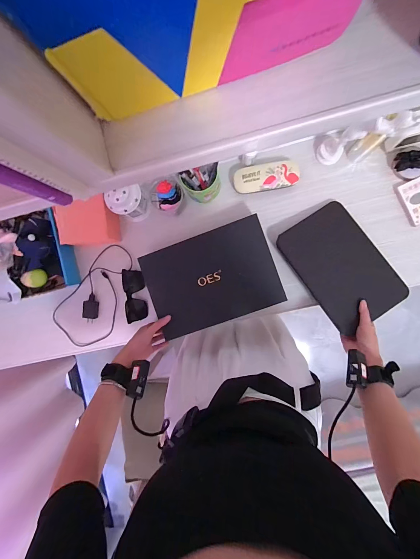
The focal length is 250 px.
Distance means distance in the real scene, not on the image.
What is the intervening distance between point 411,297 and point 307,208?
96.5 centimetres

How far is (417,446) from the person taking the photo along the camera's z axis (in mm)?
362

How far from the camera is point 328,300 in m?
0.588

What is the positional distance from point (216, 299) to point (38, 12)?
529 millimetres

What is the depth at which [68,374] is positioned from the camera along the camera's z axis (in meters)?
1.368

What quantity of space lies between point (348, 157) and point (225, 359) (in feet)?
1.850

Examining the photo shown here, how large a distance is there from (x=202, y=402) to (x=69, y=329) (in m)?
0.433

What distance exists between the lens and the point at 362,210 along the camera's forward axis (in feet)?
1.980

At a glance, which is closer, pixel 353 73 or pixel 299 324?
pixel 353 73

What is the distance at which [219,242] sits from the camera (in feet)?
1.899

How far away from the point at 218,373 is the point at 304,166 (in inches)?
20.90

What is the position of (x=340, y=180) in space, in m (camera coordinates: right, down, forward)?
(0.317, -0.240, 0.617)

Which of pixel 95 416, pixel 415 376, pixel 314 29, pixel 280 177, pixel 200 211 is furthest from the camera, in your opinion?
pixel 415 376

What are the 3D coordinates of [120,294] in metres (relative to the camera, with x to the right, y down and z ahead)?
(-0.241, 0.042, 0.681)

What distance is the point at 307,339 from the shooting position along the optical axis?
4.442ft

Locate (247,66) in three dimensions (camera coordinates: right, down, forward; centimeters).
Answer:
(2.1, -11.7, 13.9)

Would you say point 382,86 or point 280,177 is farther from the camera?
point 280,177

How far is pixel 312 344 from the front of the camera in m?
1.341

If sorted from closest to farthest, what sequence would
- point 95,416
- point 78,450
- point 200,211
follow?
1. point 78,450
2. point 95,416
3. point 200,211

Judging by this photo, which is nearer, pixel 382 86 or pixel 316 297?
pixel 382 86

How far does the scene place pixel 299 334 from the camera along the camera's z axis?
1382 millimetres

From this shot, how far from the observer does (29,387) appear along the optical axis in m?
1.053

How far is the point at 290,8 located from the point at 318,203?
56.6 cm
